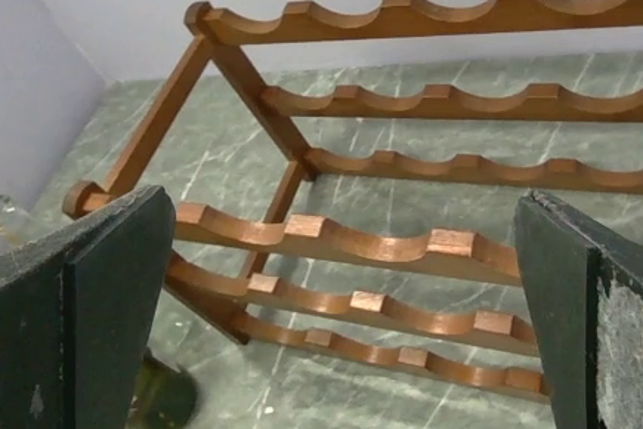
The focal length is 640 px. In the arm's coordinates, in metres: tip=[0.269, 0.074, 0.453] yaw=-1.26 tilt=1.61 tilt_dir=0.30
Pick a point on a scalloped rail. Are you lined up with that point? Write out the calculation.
Scalloped rail: pixel (450, 253)
Spot straight below the gripper: below the image
Offset right in the image ≈ -0.017 m
Offset up in the image ≈ 0.096 m
Image right, in the arm's axes = (cos(yaw), sin(yaw)) = (cos(-1.26), sin(-1.26)) = (0.306, -0.952)
Image up, in the arm's axes = (-sin(yaw), cos(yaw)) = (0.952, 0.306)
Move = offset right × image right + offset up × image up = -0.017 × (0.306, -0.952) + 0.096 × (0.952, 0.306) = (0.086, 0.046) m
New position = tip + move = (0.269, 0.074) + (0.086, 0.046) = (0.355, 0.120) m
Distance to move = √(0.086² + 0.046²) = 0.098 m
Lined up (within 0.02 m)? 0.098 ≥ 0.02, so no
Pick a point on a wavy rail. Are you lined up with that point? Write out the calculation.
Wavy rail: pixel (492, 330)
Spot straight below the gripper: below the image
Offset right in the image ≈ -0.016 m
Offset up in the image ≈ 0.097 m
Image right, in the arm's axes = (cos(yaw), sin(yaw)) = (cos(-1.26), sin(-1.26)) = (0.306, -0.952)
Image up, in the arm's axes = (-sin(yaw), cos(yaw)) = (0.952, 0.306)
Move = offset right × image right + offset up × image up = -0.016 × (0.306, -0.952) + 0.097 × (0.952, 0.306) = (0.087, 0.045) m
New position = tip + move = (0.269, 0.074) + (0.087, 0.045) = (0.356, 0.119) m
Distance to move = √(0.087² + 0.045²) = 0.098 m
Lined up (within 0.02 m)? 0.098 ≥ 0.02, so no
